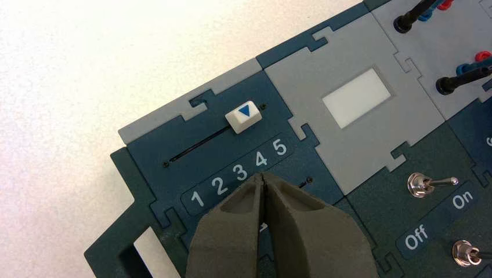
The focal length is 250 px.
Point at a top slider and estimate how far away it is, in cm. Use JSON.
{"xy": [243, 116], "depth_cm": 14.5}
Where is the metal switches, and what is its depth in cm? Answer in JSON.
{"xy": [425, 184], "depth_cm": 16.4}
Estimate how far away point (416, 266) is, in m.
0.16
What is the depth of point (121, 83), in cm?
24.0
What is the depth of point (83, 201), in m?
0.22
